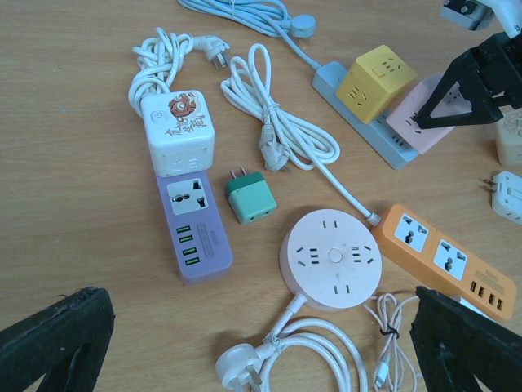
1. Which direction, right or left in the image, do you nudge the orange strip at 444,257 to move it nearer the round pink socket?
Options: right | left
left
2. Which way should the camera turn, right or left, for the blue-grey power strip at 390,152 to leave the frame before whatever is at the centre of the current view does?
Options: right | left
left
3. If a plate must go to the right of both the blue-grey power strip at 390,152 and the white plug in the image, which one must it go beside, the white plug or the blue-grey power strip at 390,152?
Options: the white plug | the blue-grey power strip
the blue-grey power strip
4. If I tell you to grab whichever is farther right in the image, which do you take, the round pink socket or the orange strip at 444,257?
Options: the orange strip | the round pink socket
the orange strip
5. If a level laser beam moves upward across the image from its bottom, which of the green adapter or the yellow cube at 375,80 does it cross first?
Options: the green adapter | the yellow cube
the green adapter
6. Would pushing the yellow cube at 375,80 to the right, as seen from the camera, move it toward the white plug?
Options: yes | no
no
